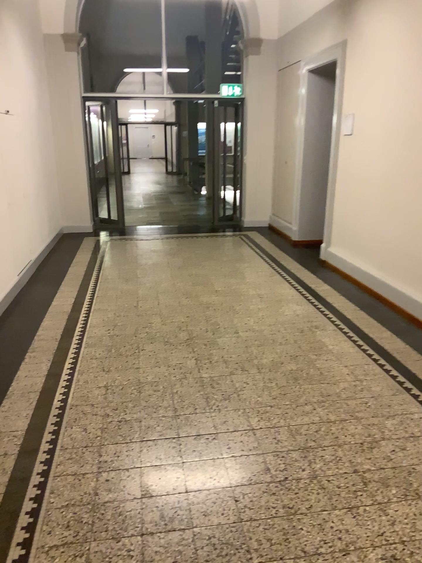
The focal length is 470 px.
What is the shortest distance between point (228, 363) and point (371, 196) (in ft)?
7.62

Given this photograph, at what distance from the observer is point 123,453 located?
231 cm

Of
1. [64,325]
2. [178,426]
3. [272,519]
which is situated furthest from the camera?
[64,325]

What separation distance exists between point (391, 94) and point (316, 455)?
328 centimetres

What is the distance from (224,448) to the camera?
2.35 m

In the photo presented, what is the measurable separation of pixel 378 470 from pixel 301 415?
1.77ft

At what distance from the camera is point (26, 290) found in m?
4.67

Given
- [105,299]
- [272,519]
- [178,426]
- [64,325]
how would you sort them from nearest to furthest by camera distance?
[272,519] → [178,426] → [64,325] → [105,299]

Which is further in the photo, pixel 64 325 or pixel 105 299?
pixel 105 299

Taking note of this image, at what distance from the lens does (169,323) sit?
3.93 metres

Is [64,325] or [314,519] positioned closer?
[314,519]

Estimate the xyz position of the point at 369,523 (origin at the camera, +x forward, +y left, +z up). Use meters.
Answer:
(1.89, -0.65, -1.01)

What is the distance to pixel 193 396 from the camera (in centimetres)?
283

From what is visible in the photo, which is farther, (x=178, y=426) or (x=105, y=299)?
(x=105, y=299)

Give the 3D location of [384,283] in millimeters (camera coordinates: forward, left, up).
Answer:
(4371, -1637, -79)

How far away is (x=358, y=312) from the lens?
4.17m

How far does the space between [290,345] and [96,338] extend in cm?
149

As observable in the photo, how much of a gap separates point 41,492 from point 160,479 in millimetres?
523

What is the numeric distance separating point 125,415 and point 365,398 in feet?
4.65

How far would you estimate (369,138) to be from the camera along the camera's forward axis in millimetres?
4430

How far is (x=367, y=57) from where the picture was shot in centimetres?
442

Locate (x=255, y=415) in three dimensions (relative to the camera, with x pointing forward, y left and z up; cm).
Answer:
(263, -25, -79)

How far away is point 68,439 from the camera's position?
242 centimetres
